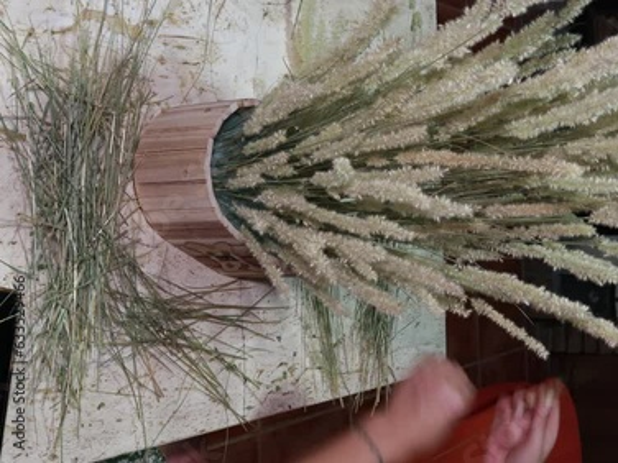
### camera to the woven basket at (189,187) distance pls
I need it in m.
Its depth is about 1.499 m.

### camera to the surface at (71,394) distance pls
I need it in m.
Its depth is about 1.461 m.

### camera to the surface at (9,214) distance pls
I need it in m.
Its depth is about 1.426 m.

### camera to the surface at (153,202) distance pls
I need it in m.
Its depth is about 1.526 m.

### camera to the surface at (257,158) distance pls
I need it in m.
Its depth is about 1.475 m.

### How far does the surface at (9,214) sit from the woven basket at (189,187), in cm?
About 18.9 cm, straight-line.

